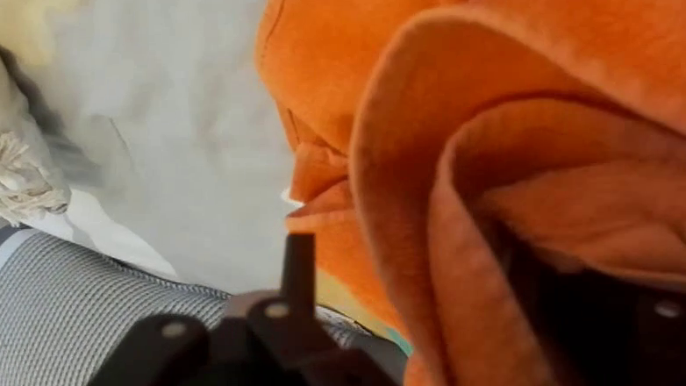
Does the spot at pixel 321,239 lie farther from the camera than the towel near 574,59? Yes.
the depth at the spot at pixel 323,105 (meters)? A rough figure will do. 0.27m.
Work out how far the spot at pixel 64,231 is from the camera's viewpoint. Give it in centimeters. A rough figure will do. 63cm.
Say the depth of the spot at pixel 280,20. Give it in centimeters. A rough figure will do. 26cm.
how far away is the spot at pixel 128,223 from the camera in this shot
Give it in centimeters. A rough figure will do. 54cm.
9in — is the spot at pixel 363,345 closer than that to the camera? No.
